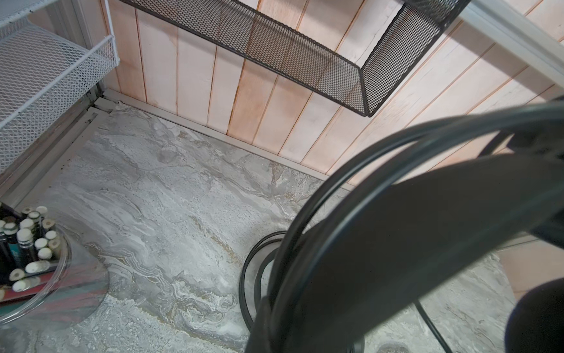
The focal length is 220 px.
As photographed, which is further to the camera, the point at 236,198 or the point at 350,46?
the point at 236,198

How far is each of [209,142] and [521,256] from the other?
3.136 feet

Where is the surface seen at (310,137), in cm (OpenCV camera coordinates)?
(6.5, -8.4, 51.8)

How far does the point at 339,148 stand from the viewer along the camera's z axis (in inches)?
20.90

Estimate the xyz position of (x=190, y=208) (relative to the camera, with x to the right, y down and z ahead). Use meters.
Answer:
(-0.170, 0.056, 0.394)

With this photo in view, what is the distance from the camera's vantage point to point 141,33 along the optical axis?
15.20 inches

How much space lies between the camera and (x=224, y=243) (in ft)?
1.271

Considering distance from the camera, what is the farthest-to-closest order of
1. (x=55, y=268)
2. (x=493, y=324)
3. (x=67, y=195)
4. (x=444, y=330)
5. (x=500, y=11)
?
1. (x=493, y=324)
2. (x=444, y=330)
3. (x=67, y=195)
4. (x=500, y=11)
5. (x=55, y=268)

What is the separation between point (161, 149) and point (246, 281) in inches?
11.40

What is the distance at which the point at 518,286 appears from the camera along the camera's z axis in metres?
0.659

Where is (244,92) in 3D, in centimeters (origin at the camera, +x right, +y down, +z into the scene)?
(-7.8, -16.0, 45.0)

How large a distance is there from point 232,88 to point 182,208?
0.795 ft

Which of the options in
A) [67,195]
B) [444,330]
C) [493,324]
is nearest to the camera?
[67,195]

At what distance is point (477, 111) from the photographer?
1.401 feet

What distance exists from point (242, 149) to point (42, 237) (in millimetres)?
369

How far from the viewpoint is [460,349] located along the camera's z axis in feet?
1.535

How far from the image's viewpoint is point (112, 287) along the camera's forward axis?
0.300 meters

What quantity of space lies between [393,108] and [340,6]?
20.6 cm

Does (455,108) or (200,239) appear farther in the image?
(455,108)

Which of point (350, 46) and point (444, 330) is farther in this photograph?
point (444, 330)

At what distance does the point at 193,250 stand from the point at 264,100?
0.999ft

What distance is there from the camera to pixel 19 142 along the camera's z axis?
0.215 meters

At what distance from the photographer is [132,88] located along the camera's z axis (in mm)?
469
